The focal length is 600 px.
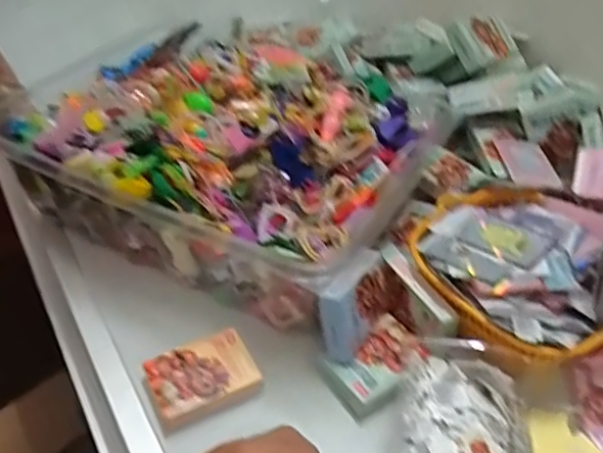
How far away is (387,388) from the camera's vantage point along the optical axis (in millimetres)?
529

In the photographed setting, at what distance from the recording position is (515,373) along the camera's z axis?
0.518m

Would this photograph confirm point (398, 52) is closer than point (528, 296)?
No

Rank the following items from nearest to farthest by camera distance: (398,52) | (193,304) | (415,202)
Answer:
(193,304)
(415,202)
(398,52)

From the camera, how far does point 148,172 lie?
1.836ft

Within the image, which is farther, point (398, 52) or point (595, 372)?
point (398, 52)

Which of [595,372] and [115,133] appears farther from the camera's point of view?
[115,133]

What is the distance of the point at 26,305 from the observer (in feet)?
3.493

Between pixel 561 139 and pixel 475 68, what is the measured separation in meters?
0.146

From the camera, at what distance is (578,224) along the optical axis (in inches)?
24.78

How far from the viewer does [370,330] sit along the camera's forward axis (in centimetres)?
57.5

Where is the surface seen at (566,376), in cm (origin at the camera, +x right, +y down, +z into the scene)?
(24.1, 13.6, 54.5)

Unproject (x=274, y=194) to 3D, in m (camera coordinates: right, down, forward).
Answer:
(-0.027, -0.032, 0.609)

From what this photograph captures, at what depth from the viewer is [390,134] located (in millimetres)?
641

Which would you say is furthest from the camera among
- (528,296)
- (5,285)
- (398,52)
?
(5,285)

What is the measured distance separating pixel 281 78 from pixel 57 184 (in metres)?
0.280

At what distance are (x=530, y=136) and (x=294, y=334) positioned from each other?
410mm

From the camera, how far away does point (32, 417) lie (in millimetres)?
877

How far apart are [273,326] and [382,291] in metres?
0.115

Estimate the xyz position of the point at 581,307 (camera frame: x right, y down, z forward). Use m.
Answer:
(0.251, 0.072, 0.538)

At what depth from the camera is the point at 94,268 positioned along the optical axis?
70.4cm

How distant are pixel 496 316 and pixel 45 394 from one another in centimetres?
69.0

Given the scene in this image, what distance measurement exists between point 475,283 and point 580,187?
257 millimetres
